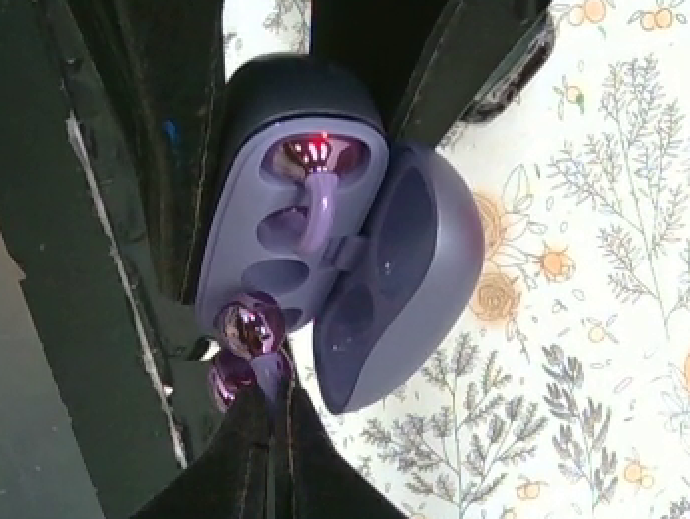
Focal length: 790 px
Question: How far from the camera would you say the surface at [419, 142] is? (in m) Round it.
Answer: 0.14 m

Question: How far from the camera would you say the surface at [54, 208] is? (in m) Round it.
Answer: 0.41 m

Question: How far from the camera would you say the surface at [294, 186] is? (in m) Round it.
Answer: 0.13 m

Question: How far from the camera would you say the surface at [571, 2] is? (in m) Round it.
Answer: 0.42 m

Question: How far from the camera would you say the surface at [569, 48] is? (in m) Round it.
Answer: 0.42 m

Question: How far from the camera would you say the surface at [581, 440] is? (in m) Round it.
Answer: 0.46 m

